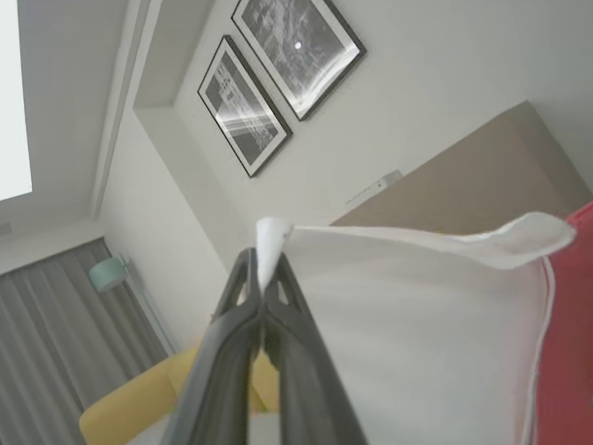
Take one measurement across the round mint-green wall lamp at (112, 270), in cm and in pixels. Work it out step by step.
Actual span ≈ 29.0 cm
Endpoints: (92, 281), (124, 265)
Span in pixels = √((124 − 92)² + (281 − 265)²) = 36 px
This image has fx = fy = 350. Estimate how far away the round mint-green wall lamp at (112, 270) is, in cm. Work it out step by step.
Depth = focal length × actual span ÷ span in pixels = 350 × 29.0 ÷ 36 = 281.9 cm
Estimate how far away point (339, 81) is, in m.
1.368
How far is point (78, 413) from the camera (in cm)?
288.0
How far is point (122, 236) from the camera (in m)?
3.111
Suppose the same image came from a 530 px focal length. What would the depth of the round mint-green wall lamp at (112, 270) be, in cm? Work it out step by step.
Depth = focal length × actual span ÷ span in pixels = 530 × 29.0 ÷ 36 = 426.9 cm
